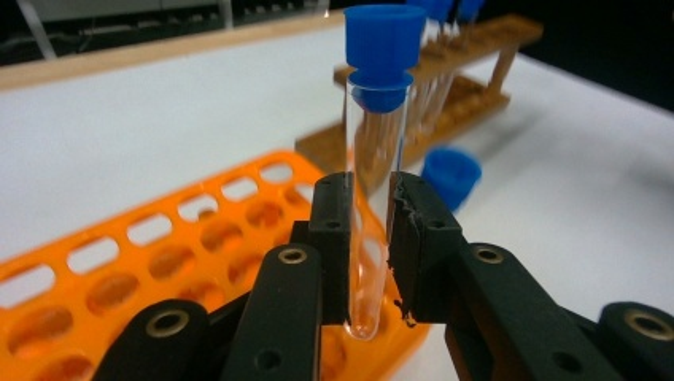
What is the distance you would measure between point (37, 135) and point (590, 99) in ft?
1.86

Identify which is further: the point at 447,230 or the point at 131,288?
the point at 131,288

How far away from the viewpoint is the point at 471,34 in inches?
10.96

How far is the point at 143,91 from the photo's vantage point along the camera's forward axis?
0.32 meters

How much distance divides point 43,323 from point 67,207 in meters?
0.12

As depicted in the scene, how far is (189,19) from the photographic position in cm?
206.3

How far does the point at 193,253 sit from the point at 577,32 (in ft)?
2.98

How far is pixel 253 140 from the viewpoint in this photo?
28.5cm

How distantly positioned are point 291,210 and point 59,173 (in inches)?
7.15

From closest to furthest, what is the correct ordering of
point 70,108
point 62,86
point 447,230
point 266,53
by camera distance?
point 447,230 → point 70,108 → point 62,86 → point 266,53

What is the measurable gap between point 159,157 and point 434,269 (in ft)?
0.80

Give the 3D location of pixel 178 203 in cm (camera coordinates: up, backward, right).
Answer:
(-0.6, -16.3, -7.5)

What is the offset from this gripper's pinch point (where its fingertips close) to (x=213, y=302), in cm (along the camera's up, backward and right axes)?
(-3.6, -2.0, -5.8)

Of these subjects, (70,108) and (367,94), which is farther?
(70,108)

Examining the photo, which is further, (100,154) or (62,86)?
(62,86)

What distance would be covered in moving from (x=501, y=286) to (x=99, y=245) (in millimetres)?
215

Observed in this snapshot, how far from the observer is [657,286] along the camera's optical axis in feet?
0.73

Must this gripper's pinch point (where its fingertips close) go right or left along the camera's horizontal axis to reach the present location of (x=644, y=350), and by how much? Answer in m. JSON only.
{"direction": "right", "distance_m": 0.036}

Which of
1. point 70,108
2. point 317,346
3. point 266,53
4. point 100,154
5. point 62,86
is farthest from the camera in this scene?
point 266,53

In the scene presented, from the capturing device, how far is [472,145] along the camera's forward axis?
0.32 metres

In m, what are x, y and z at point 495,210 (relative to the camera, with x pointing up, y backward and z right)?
(-0.014, -0.258, 0.118)

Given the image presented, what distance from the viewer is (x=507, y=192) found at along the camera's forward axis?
0.27 m

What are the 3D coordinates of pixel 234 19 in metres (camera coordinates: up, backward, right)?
(1.104, -2.209, -0.662)

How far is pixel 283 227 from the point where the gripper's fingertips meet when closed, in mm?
59

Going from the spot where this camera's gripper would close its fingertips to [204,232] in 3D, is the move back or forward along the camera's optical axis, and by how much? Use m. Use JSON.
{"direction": "forward", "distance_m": 0.040}

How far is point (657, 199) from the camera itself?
290 mm

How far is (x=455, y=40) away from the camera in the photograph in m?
0.26
